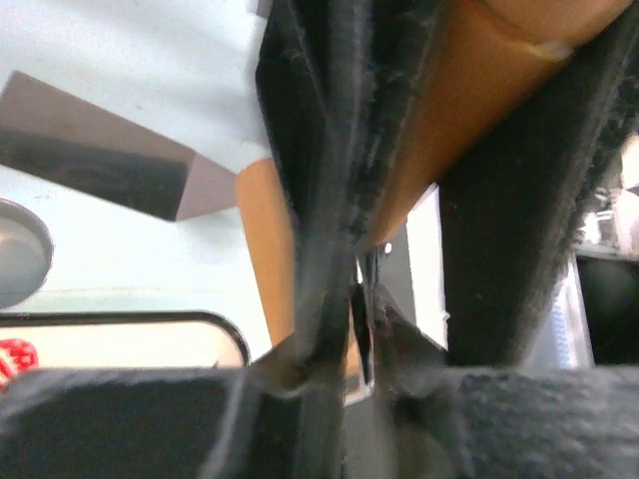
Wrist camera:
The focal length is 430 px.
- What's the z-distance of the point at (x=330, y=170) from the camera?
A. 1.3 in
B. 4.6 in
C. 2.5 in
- C
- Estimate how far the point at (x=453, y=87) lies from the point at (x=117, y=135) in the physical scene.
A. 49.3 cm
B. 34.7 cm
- B
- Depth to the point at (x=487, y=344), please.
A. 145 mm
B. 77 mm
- B
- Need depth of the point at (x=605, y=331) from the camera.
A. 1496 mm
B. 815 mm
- B
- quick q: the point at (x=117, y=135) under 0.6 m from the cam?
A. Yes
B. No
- A
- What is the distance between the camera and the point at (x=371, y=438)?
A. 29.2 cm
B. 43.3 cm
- B
